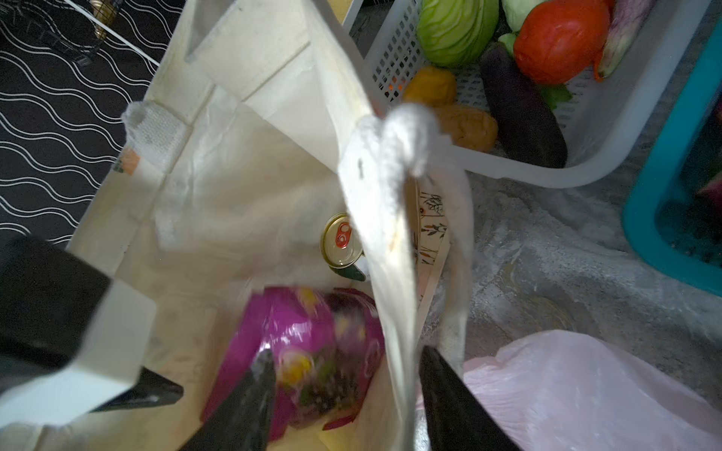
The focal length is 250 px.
please estimate depth for the point at (601, 286)
Give it in cm.

22.8cm

How far is the point at (76, 35) located from the point at (483, 156) (cm)?

67.3cm

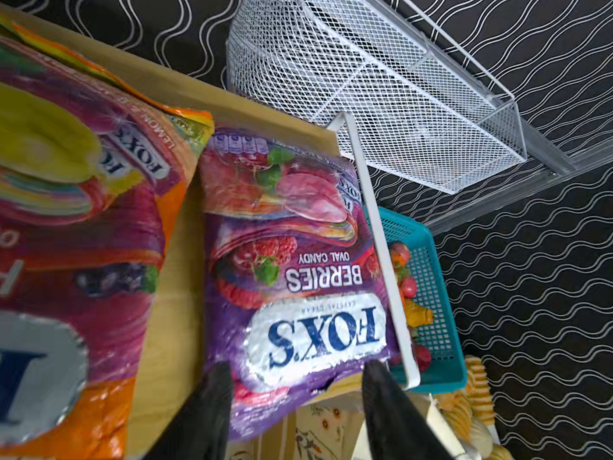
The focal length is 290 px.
please estimate depth for the point at (201, 401)
Give it in cm.

8.3cm

How far is the point at (201, 401) located from the point at (393, 207) (cm)?

81.2cm

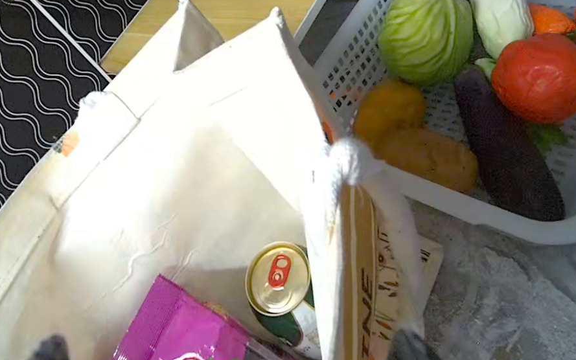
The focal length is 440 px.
please estimate depth for the point at (565, 307)
Give it in cm.

37.8cm

How far is the point at (565, 307) located from the point at (175, 213) (cm)?

30.2cm

